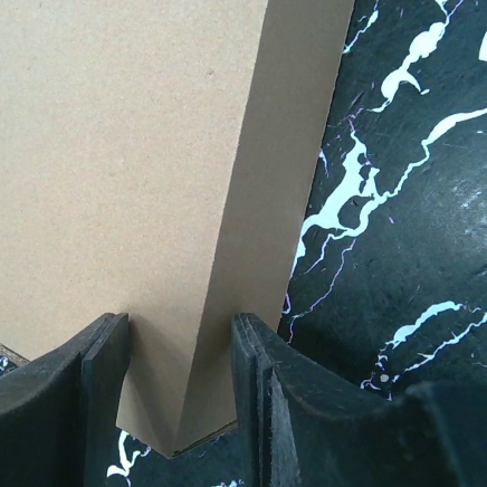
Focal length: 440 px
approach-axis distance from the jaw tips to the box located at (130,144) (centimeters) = 4.6
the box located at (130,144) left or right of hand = left
